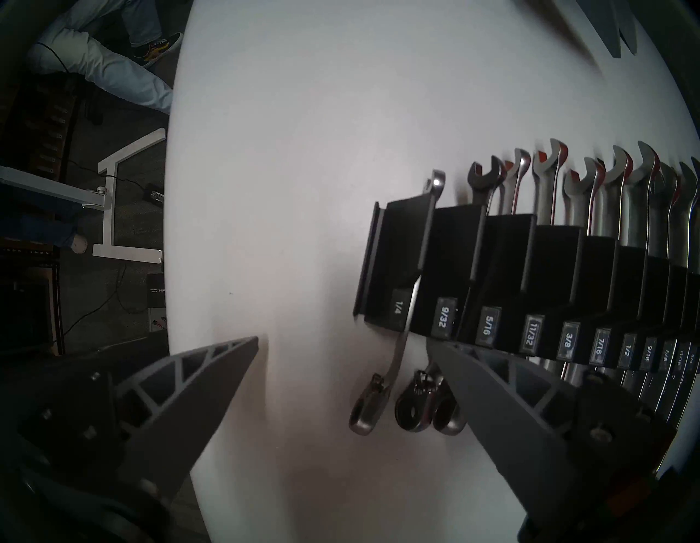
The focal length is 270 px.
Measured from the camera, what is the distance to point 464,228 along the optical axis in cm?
9.7

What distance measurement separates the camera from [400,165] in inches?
5.14

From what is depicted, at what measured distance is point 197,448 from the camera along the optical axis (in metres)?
0.071

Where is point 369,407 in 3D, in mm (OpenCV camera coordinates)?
(11, 62, 116)

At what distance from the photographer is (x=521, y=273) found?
0.317ft

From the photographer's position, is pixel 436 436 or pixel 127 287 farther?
pixel 127 287

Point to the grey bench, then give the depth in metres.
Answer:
(283,151), 0.137 metres

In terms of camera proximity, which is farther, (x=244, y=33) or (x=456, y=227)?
(x=244, y=33)

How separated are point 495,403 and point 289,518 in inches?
5.61

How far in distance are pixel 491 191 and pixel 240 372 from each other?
13.3 cm

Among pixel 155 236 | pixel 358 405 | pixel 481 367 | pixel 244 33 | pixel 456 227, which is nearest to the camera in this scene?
pixel 481 367

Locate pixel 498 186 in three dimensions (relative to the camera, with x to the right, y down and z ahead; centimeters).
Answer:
(7.3, -3.9, 11.9)

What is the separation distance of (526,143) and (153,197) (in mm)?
1371

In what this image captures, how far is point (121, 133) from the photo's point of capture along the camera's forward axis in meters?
1.158

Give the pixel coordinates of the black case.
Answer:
[504, 262]

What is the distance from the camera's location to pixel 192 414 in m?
0.070

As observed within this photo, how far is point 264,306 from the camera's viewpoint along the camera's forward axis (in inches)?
5.31

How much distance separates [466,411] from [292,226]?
0.359 ft

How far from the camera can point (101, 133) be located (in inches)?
46.35
